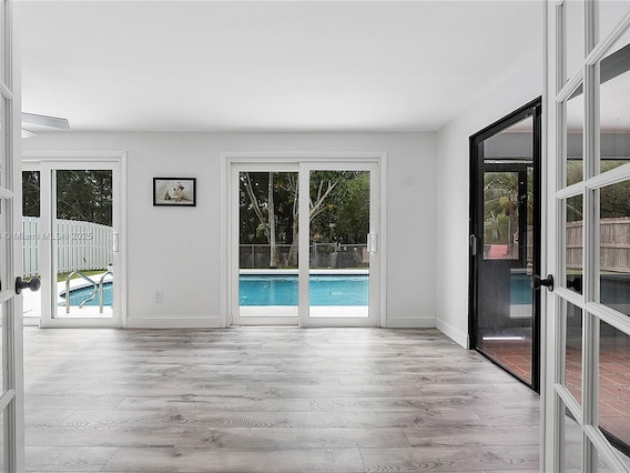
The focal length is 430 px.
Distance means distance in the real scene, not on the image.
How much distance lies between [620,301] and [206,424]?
7.29 feet

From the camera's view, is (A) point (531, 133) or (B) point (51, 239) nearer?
(A) point (531, 133)

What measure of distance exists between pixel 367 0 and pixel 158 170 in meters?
3.54

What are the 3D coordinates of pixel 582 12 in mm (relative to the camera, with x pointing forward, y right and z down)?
(1163, 709, -592)

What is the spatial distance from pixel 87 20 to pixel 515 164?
317 cm

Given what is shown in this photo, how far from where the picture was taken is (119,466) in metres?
2.06

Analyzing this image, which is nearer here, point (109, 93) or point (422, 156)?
point (109, 93)

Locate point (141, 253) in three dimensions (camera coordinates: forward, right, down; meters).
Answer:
(5.06, -2.05, 0.20)

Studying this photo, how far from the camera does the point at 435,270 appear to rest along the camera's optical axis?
5.18 metres

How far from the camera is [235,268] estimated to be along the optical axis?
5225mm

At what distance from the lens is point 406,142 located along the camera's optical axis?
16.9ft

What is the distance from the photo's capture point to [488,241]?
3.89 metres

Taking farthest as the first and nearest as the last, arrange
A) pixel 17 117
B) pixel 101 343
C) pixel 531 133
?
pixel 101 343 → pixel 531 133 → pixel 17 117

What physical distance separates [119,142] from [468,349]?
445cm

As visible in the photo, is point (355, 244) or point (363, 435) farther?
point (355, 244)

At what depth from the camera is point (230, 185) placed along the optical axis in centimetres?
519

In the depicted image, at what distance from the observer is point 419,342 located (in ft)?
14.6

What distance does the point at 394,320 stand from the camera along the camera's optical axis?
5160mm

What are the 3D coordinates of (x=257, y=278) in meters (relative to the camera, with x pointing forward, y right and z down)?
(5.25, -0.70, 0.51)

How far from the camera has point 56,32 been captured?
8.46ft

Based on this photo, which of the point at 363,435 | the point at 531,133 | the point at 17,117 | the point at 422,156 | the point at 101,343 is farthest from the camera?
the point at 422,156

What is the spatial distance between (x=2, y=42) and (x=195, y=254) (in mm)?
4008

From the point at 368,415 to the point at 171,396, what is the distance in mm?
1341
